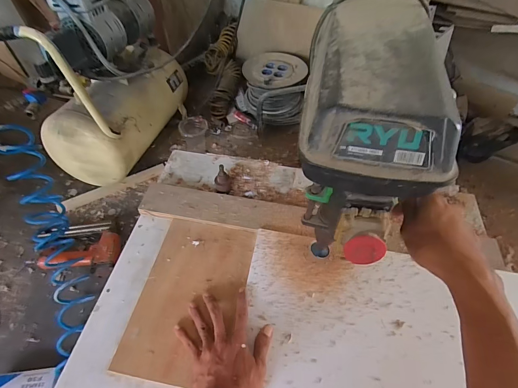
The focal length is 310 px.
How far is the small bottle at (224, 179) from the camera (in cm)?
66.5
